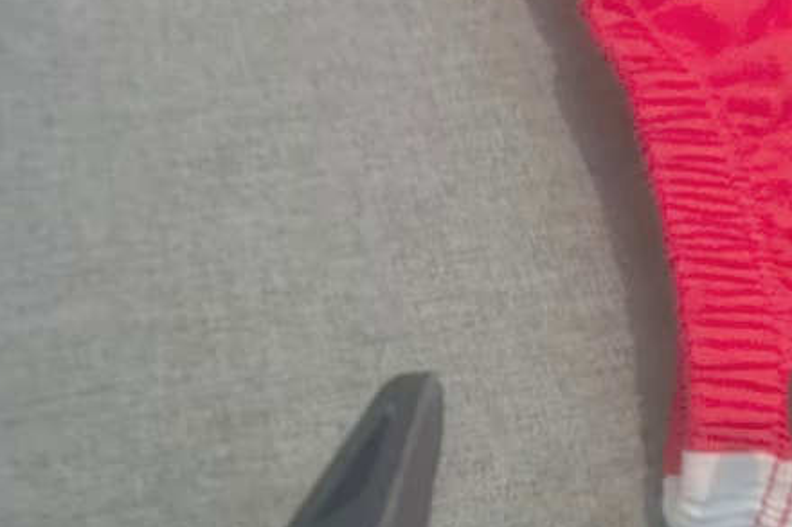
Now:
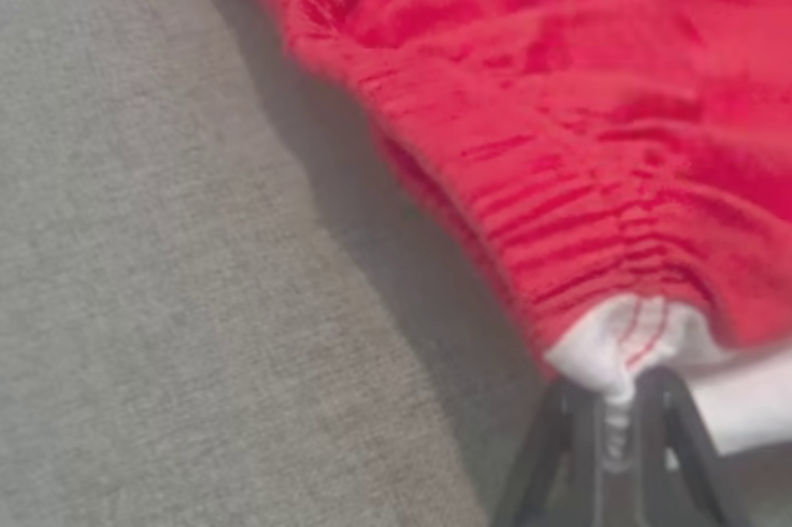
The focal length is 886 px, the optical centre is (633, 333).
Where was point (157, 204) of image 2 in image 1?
[434, 68]
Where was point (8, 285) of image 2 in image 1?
[287, 117]
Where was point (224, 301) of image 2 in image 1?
[492, 180]
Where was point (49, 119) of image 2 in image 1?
out of view
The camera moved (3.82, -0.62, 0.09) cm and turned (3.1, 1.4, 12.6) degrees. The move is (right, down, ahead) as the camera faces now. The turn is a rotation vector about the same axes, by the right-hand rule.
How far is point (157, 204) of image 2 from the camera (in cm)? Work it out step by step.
Match in image 1: (434, 68)
Lens distortion: small
With the camera's turn undone = (434, 68) rotated by (-3.1, -1.4, -12.6) degrees = (366, 169)
Shift in x = 366 - 157 = 209 px
Pixels from centre = 366 - 633 = -267 px
Depth = (focal length * move right - pixels from centre * move ahead) / shift = (886 * 3.82 - (-267) * 0.09) / 209 = (3384.52 - (-24.03)) / 209 = 3408.55 / 209 = 16.3 cm
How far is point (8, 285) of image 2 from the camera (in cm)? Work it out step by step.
Match in image 1: (287, 117)
Lens distortion: too large to triangulate
Depth by eye ≈ 14.6 cm
